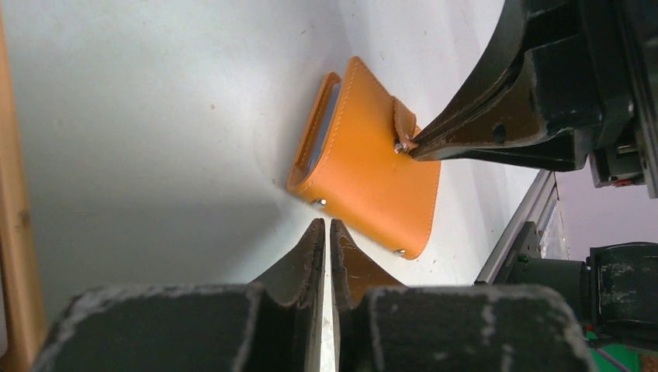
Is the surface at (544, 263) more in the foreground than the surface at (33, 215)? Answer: No
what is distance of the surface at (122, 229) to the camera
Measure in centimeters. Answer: About 10.7 cm
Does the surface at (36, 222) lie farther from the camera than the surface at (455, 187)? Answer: No
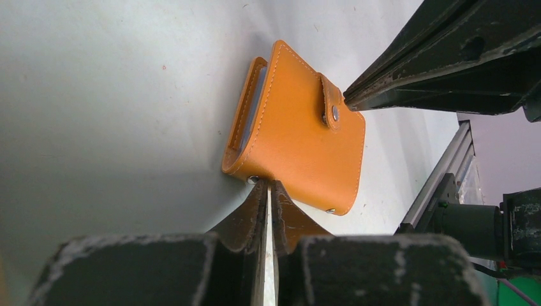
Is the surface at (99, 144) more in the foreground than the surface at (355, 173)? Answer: Yes
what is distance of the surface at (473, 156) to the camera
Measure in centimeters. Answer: About 55.3 cm
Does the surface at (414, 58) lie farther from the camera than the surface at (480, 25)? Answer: Yes
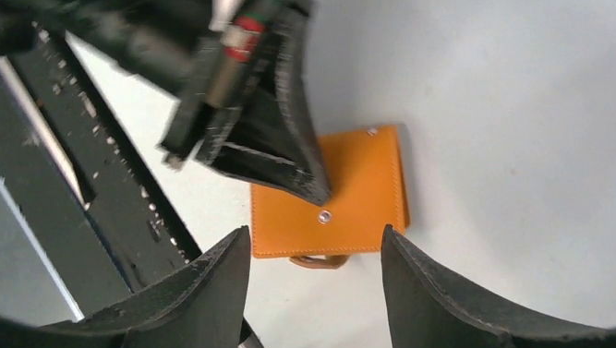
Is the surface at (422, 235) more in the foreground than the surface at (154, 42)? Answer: No
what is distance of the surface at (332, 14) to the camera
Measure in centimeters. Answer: About 28.0 cm
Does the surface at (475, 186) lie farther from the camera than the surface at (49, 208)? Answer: No
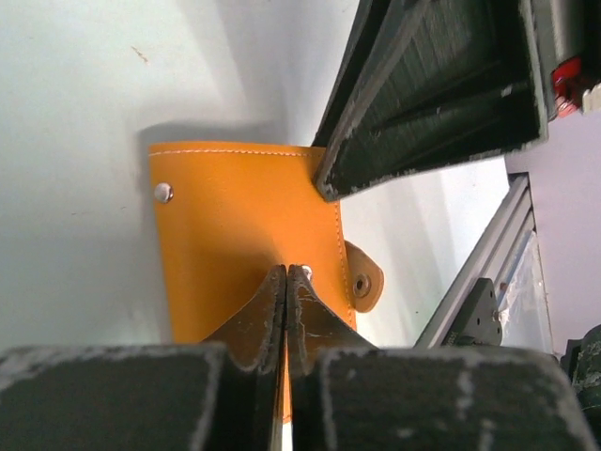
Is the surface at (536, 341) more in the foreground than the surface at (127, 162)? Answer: No
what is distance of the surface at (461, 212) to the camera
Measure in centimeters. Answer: About 34.6 cm
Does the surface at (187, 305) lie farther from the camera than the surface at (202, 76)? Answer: No
